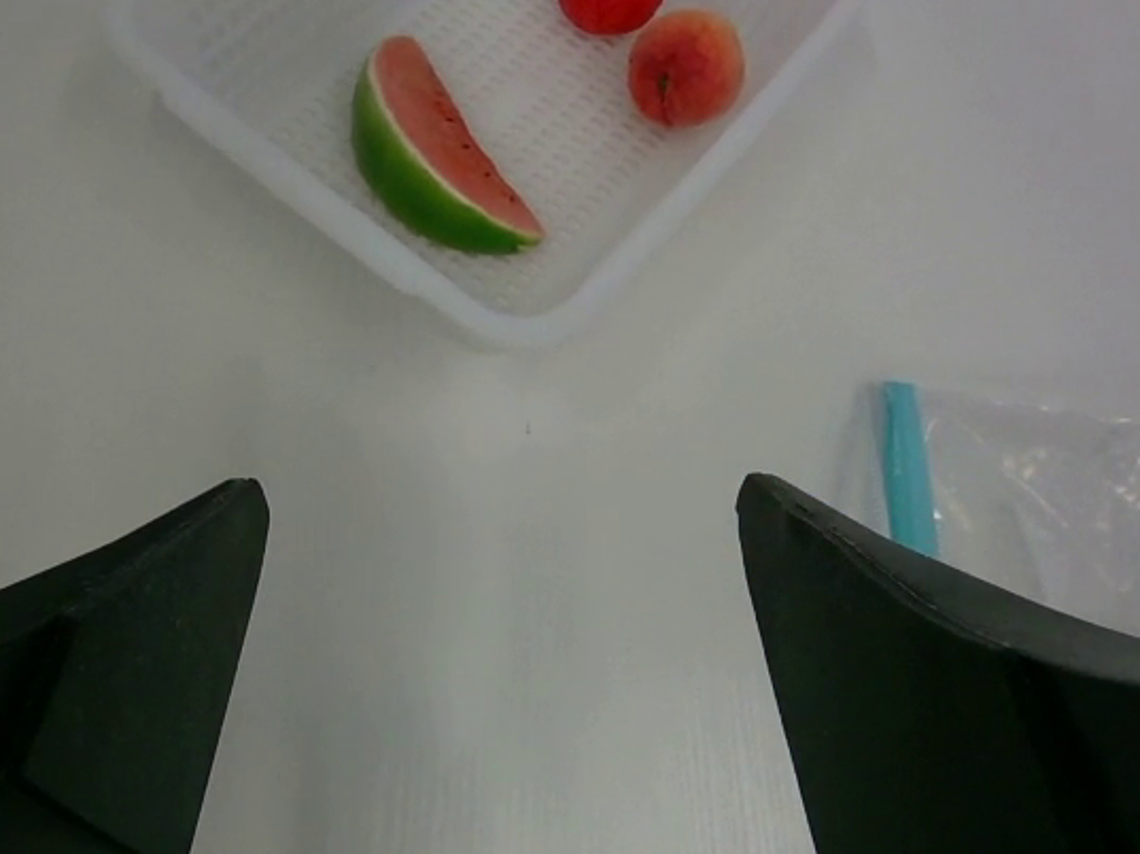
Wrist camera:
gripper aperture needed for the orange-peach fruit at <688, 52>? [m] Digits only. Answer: 0.062
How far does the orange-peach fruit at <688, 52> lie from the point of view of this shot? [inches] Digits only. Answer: 17.4
